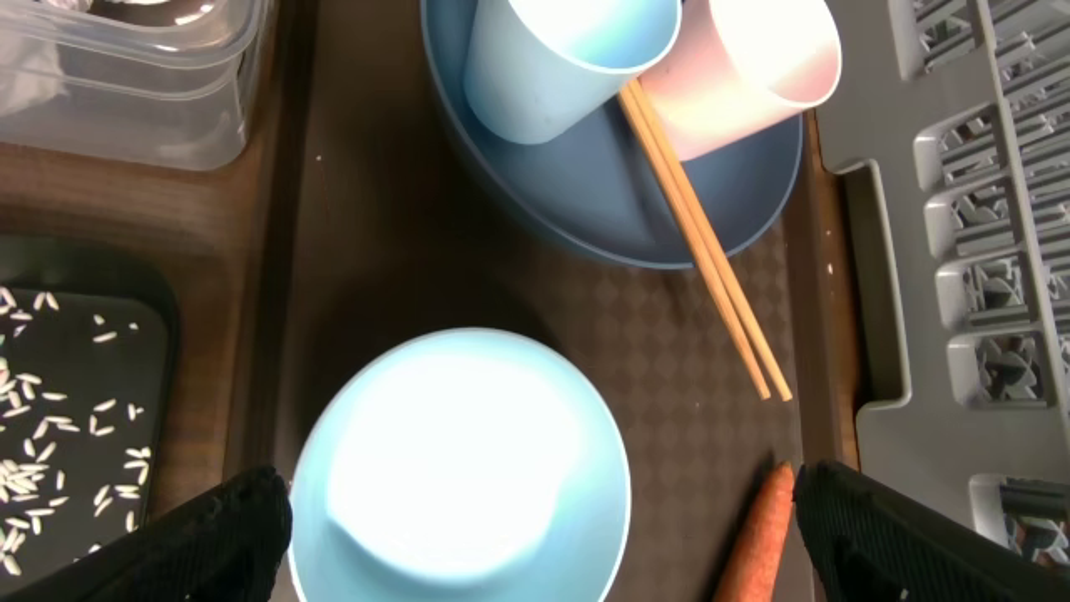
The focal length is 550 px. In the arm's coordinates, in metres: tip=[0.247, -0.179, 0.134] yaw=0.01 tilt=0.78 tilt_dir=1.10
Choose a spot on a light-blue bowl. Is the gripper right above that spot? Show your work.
Light-blue bowl: pixel (462, 492)
Spot straight below the gripper: (393, 452)
Error right in the picture ≈ 0.029 m
Error up in the picture ≈ -0.016 m
Picture right, in the arm's axes = (cos(yaw), sin(yaw)) = (cos(0.01), sin(0.01)) = (1.000, 0.010)
Picture up, in the arm's axes = (-sin(yaw), cos(yaw)) = (-0.010, 1.000)
Move = error right × picture right + error up × picture up = 0.029 × (1.000, 0.010) + (-0.016) × (-0.010, 1.000) = (0.029, -0.016) m
Goal = tip + move = (0.247, -0.179) + (0.029, -0.016) = (0.276, -0.195) m
Distance to move = √(0.029² + (-0.016)²) = 0.033 m
Lined up (within 0.02 m)? 0.033 ≥ 0.02, so no
